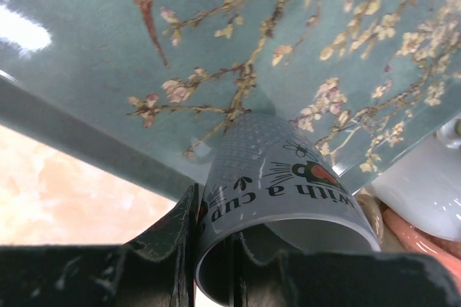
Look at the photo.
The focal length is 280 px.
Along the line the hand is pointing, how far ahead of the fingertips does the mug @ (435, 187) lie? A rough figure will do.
4 centimetres.

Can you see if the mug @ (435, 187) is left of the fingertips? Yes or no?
No.

